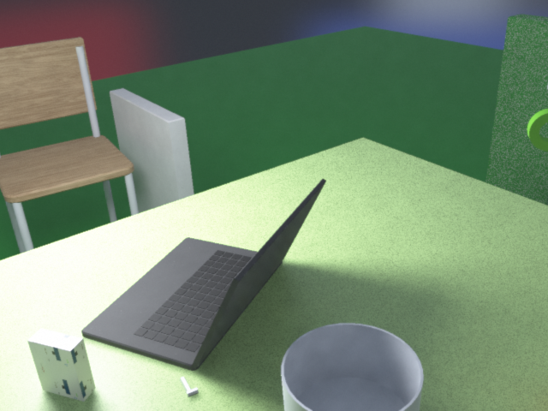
How far away from the viewer does the laptop @ [193, 295] sit in millimetres? 987
How far away from the viewer does the box @ [62, 364] sit in millimetres? 778
How far away from the viewer does pixel [207, 312] sit in millimetres? 942
How far away from the viewer does pixel [227, 283] sit in millimetres? 1012
How far away from the viewer does pixel [348, 225] sit in millimetres? 1200
How far away from the viewer does pixel [374, 223] sit in millimetres? 1201
Which sits further from the lens, pixel [167, 211] or pixel [428, 302]? pixel [167, 211]
what's the real distance the laptop @ [193, 295] to pixel [413, 353]
(Unit: millimetres) 411
